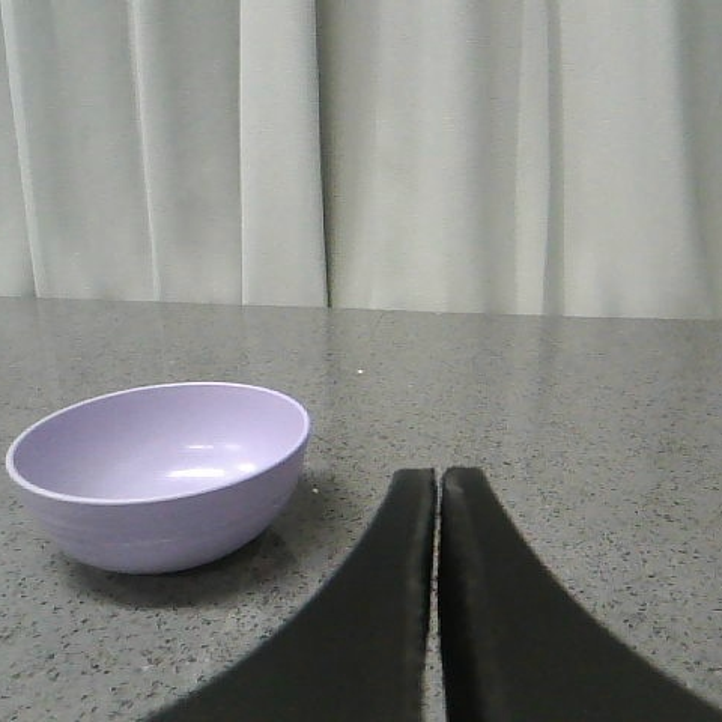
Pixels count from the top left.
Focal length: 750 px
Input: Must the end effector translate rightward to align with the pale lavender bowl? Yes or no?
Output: No
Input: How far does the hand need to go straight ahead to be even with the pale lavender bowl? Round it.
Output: 0.24m
